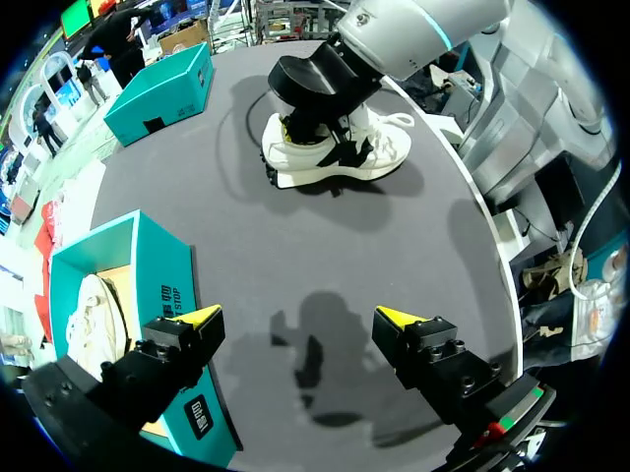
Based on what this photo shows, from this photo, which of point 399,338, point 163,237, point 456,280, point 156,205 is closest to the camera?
point 399,338

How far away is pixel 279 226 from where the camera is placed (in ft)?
1.093

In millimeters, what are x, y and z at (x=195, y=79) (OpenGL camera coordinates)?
(-301, 415, -372)

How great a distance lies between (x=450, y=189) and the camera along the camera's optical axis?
38.0 cm

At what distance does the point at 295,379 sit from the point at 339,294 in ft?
0.472

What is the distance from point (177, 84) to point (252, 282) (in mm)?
508

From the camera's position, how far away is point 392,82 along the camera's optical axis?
567 mm

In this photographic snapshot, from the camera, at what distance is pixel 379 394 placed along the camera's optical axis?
23.7 cm

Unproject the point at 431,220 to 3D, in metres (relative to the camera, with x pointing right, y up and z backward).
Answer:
(0.234, 0.028, -0.348)

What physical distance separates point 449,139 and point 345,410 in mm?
1123

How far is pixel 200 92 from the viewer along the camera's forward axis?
418 millimetres

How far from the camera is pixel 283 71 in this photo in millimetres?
151

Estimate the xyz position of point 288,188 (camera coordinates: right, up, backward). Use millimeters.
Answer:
(-35, 83, -359)

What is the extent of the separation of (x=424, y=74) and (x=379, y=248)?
3382 millimetres

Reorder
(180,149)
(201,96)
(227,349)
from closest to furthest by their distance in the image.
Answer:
1. (227,349)
2. (180,149)
3. (201,96)

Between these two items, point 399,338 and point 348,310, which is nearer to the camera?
point 399,338

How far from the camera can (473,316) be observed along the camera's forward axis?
0.917ft

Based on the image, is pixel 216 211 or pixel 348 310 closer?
pixel 348 310

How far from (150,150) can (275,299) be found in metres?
0.505

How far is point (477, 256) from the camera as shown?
32.4 centimetres

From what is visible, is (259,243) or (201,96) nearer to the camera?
(259,243)

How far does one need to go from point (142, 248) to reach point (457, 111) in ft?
4.825

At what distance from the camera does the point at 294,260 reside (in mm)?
314
